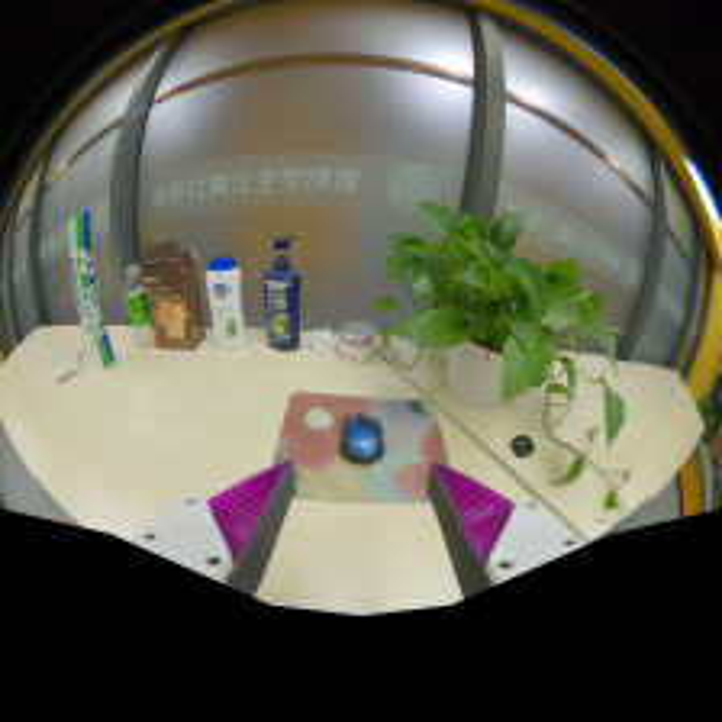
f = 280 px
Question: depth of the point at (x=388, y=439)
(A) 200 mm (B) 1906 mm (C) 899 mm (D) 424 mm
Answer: D

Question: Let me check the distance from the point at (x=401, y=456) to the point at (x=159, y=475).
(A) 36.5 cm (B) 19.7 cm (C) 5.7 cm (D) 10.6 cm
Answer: A

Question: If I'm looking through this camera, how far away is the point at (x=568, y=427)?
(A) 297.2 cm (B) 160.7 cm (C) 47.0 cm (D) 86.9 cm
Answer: C

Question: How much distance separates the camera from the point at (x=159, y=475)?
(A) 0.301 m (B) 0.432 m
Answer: A

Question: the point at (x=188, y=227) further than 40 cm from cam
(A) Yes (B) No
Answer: A

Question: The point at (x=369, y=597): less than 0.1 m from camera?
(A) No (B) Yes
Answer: A

